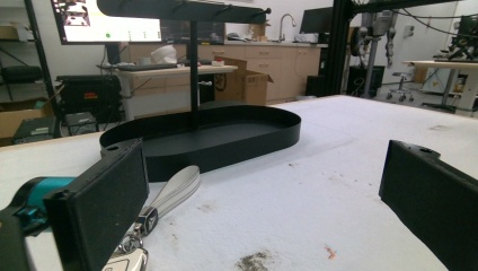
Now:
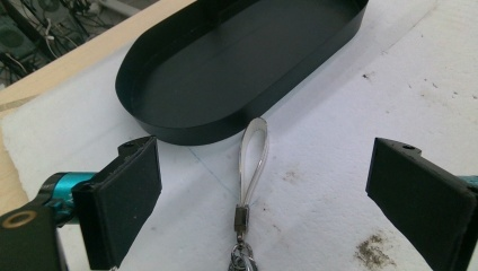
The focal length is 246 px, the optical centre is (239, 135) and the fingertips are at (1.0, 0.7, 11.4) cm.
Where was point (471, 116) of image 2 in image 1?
[365, 193]
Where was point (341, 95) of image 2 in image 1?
[267, 171]
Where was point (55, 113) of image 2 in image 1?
[45, 153]
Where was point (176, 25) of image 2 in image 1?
[165, 122]
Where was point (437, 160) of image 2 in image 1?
[332, 213]
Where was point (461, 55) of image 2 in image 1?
[364, 164]
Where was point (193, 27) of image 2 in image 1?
[178, 128]
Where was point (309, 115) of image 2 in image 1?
[238, 178]
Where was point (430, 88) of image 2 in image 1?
[337, 176]
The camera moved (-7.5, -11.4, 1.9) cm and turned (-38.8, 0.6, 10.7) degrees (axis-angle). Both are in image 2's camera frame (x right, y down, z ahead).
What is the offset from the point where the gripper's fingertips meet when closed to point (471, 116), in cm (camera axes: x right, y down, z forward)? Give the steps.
In image 1: (365, 193)
Lens distortion: small
Without the rotation = (365, 193) rotated by (38.8, -0.6, -10.7) degrees = (368, -10)
Disparity in y = -10 - 116 = -126 px
Pixels from centre = -10 - 135 = -145 px
Depth = (focal length * move down - pixels from centre * move ahead) / disparity = (246 * (-11.4) - (-145) * 1.9) / (-126) = (-2804.4 - (-275.5)) / (-126) = -2528.9 / (-126) = 20.1 cm
Right of the camera ≈ 19.2 cm
Down from the camera ≈ -1.5 cm
From the fingertips = (right, down, depth) - fingertips = (19.2, -1.5, 20.1) - (1.0, 0.7, 11.4) = (18.2, -2.2, 8.7) cm
Between the fingers? no
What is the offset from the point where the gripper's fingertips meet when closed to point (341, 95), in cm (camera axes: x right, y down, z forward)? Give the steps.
In image 1: (267, 171)
Lens distortion: small
Without the rotation = (267, 171) rotated by (38.8, -0.6, -10.7) degrees = (258, -16)
Disparity in y = -16 - 95 = -111 px
Pixels from centre = -16 - 135 = -151 px
Depth = (focal length * move down - pixels from centre * move ahead) / disparity = (246 * (-11.4) - (-151) * 1.9) / (-111) = (-2804.4 - (-286.9)) / (-111) = -2517.5 / (-111) = 22.7 cm
Right of the camera = (x - centre x) * depth / focal length = (341 - 239) * 22.7 / 246 = 9.4 cm
Down from the camera = (y - centre y) * depth / focal length = (95 - 135) * 22.7 / 246 = -3.7 cm
From the fingertips = (right, down, depth) - fingertips = (9.4, -3.7, 22.7) - (1.0, 0.7, 11.4) = (8.4, -4.4, 11.3) cm
Between the fingers? no
